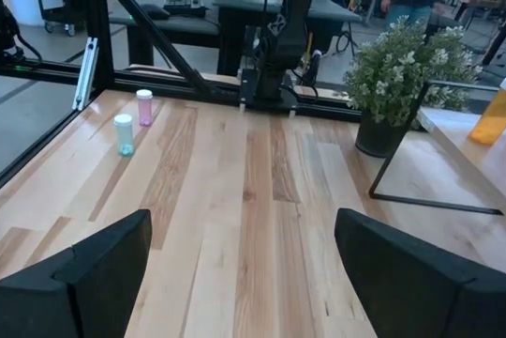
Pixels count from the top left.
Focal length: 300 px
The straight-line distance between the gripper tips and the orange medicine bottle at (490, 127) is 13.0 in.
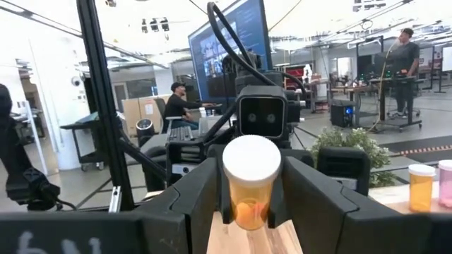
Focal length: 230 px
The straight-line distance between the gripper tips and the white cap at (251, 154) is 0.3 in.
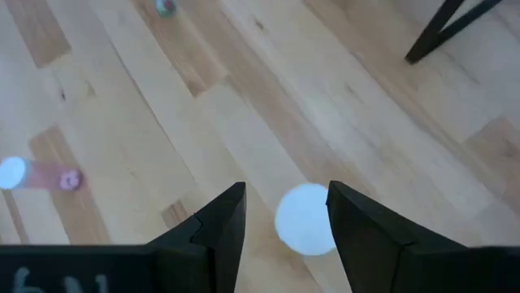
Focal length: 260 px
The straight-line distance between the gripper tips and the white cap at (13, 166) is 9.4 in.
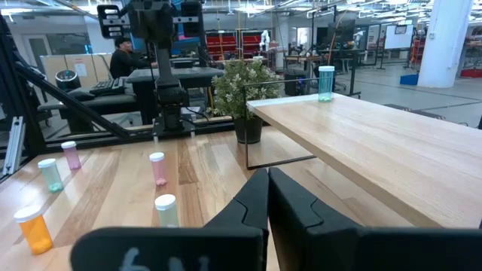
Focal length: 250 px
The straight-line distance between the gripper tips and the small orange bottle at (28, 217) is 14.5 in.
